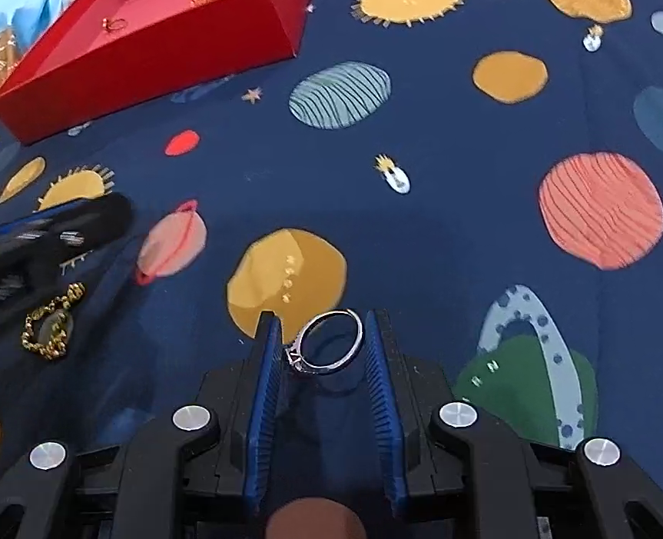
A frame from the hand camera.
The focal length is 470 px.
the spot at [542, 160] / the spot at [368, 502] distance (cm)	13.1
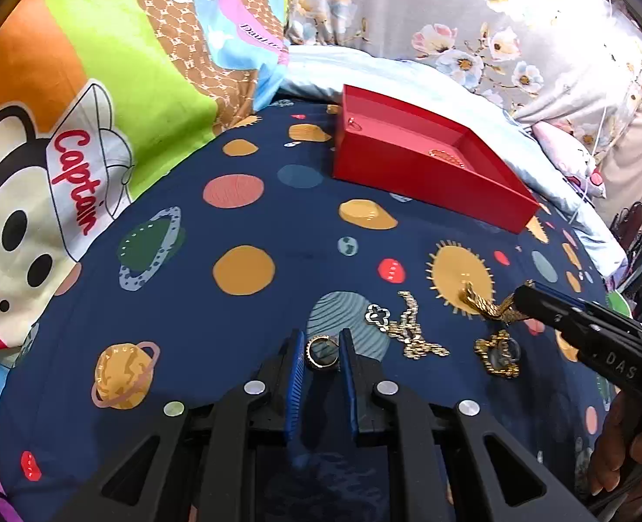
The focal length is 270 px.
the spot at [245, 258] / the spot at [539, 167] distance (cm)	77.8
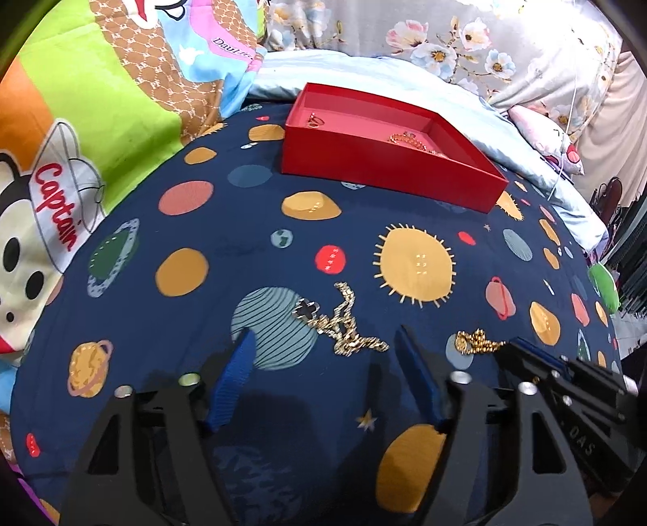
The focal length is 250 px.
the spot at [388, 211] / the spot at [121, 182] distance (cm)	26.0
